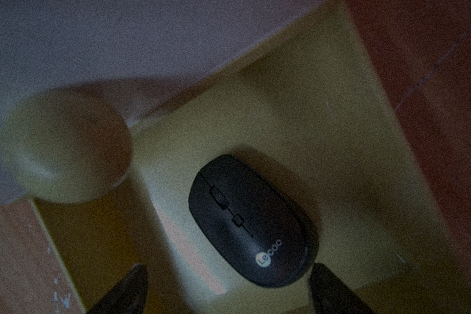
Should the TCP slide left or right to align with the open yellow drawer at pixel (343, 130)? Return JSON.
{"answer": "right"}
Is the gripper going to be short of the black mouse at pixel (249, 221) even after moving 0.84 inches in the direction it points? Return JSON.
{"answer": true}
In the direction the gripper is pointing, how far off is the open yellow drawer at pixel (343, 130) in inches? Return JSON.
{"answer_in": 2.6}
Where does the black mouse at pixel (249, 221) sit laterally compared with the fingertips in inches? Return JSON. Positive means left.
{"left_in": -0.5}
